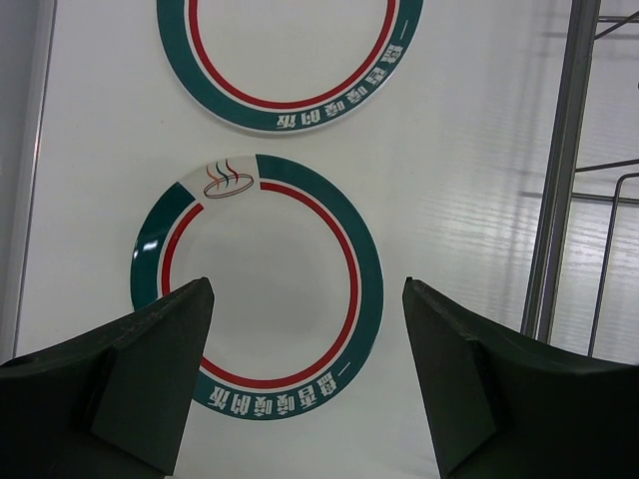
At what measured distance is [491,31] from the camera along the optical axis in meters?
0.273

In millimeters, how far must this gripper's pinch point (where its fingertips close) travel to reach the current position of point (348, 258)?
149

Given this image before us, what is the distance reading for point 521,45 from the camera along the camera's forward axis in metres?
0.270

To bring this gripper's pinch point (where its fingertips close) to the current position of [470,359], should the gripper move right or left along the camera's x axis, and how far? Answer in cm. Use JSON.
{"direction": "right", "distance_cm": 3.8}

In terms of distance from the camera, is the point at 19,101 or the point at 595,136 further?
the point at 19,101

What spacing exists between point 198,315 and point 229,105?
224 mm

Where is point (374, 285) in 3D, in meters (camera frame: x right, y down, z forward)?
(0.039, 0.034, 0.293)

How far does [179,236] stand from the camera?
0.321 meters

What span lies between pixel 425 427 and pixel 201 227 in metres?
0.234

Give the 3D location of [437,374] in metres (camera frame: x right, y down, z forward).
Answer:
(0.031, 0.037, 0.106)

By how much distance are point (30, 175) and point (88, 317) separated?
0.139 metres

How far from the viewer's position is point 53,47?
0.339 metres

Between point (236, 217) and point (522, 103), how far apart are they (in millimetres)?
226

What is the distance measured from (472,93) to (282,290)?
0.663 ft

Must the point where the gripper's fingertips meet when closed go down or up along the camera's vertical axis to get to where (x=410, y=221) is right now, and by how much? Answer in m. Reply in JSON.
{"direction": "up", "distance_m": 0.032}

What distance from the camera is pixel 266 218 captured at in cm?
30.7

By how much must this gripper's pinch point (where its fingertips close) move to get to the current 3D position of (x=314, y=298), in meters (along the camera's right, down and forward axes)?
(0.000, 0.027, 0.153)

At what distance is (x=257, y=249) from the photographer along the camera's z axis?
12.16 inches

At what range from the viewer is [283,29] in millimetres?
300

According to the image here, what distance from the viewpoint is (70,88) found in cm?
33.7

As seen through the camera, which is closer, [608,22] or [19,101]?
[608,22]

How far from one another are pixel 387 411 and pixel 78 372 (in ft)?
0.881

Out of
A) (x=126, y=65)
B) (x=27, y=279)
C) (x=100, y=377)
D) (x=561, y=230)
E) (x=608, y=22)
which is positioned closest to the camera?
(x=100, y=377)

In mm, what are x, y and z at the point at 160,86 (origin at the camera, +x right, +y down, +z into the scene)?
(-135, -127, 321)

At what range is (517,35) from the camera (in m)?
0.270

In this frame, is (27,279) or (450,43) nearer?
(450,43)

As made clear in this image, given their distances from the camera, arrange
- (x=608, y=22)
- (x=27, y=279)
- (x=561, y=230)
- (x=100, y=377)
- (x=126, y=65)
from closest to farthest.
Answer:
(x=100, y=377) → (x=561, y=230) → (x=608, y=22) → (x=126, y=65) → (x=27, y=279)
